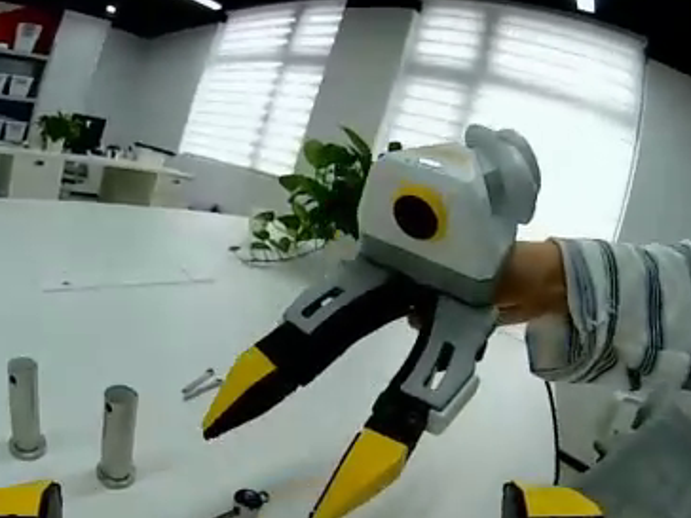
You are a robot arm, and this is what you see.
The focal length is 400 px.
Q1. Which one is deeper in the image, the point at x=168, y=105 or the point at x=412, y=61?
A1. point at x=168, y=105

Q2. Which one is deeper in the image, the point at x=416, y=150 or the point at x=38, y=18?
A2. point at x=38, y=18

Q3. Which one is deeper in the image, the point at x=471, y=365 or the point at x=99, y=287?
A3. point at x=99, y=287

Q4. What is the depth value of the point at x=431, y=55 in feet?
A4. 8.7

